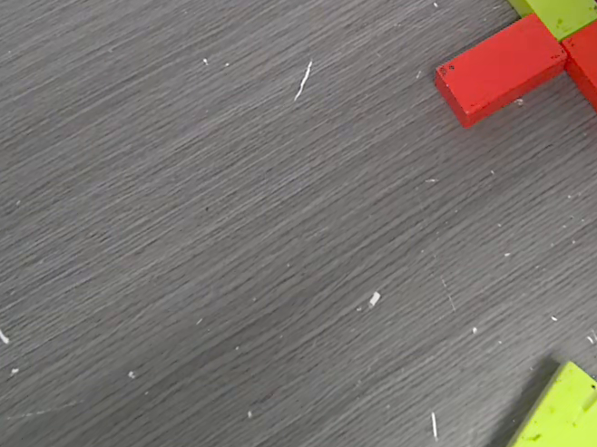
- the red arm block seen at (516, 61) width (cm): 3.2
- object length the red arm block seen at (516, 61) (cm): 6.2
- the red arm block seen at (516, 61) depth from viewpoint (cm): 30.2
